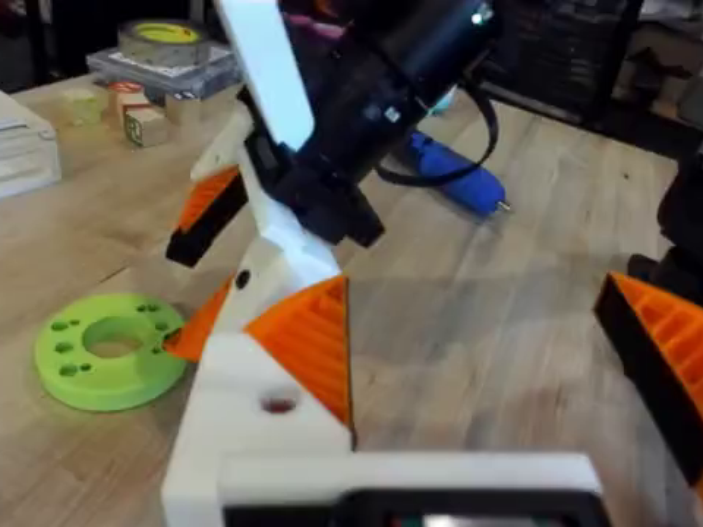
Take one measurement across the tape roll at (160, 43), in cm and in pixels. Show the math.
Actual span: about 9.8 cm
Opposite edges: (119, 43), (199, 43)
Apparent span = 199 - 119 = 80 px
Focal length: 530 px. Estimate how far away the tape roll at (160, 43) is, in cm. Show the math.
Distance from the camera = focal length * actual span / apparent span = 530 * 9.8 / 80 = 64.9 cm
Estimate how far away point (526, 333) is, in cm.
44.2
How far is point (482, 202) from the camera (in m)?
0.567
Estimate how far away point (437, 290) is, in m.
0.467
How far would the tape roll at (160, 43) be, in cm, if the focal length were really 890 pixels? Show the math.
Distance from the camera = focal length * actual span / apparent span = 890 * 9.8 / 80 = 109.0 cm
